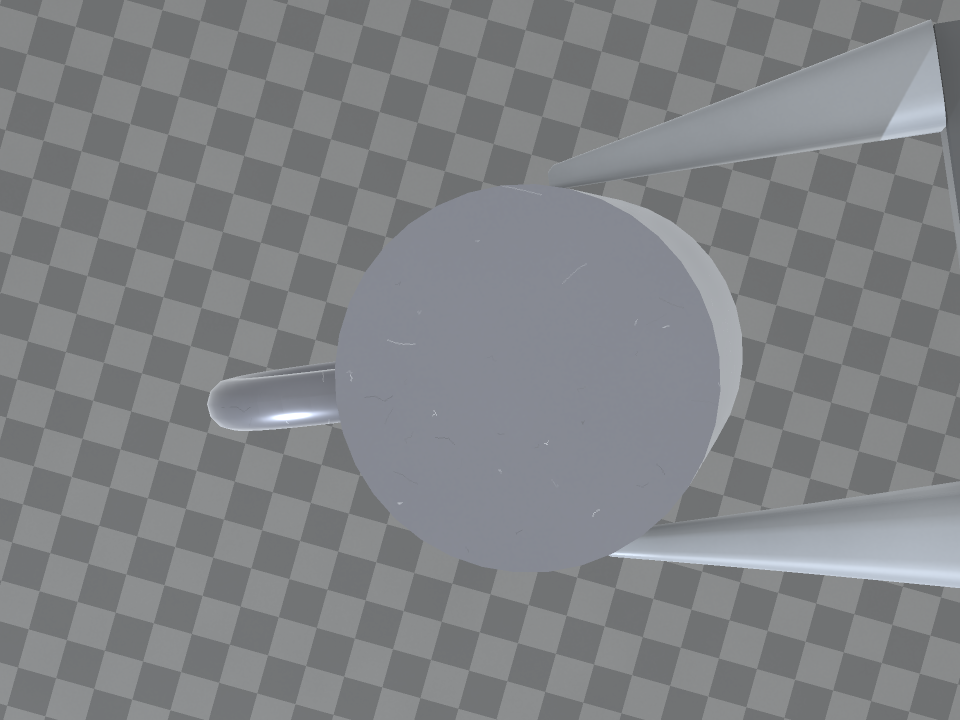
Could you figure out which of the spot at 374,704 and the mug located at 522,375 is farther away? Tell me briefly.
The more distant is the spot at 374,704.
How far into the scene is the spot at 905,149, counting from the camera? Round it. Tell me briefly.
About 64 centimetres.
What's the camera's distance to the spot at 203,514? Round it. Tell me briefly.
Estimated at 64 centimetres.
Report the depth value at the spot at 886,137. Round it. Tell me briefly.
I'd say 42 centimetres.
